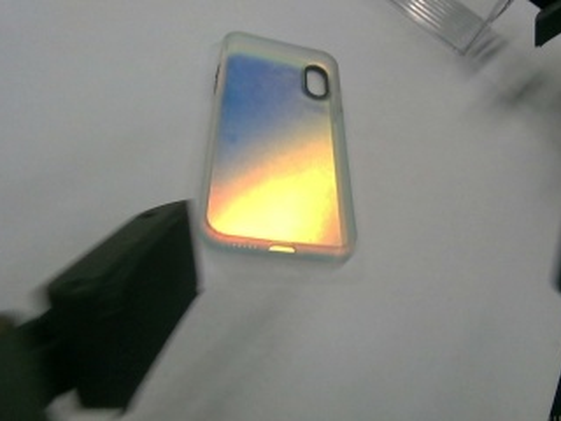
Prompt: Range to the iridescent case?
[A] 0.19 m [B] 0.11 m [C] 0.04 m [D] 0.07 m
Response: [A] 0.19 m

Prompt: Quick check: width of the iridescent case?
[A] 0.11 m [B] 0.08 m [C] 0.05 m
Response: [B] 0.08 m

